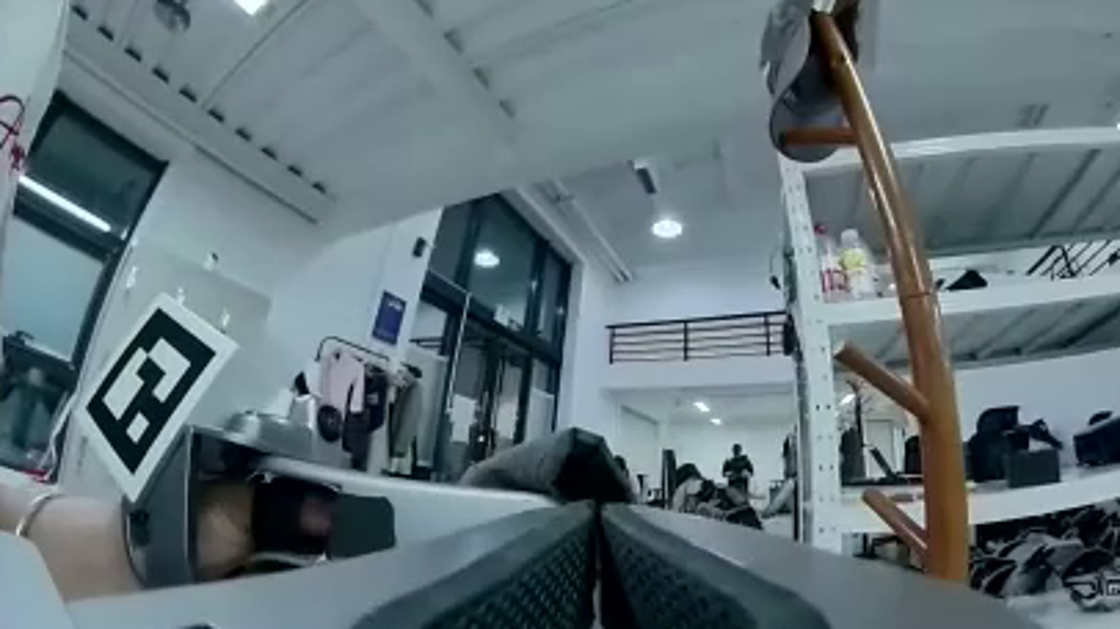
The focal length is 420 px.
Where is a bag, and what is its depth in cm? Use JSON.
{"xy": [547, 470], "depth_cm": 14.6}
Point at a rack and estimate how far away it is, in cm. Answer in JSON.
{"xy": [928, 351], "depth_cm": 27.3}
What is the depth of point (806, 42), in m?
0.390
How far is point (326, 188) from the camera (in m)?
2.879
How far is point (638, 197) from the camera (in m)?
5.577
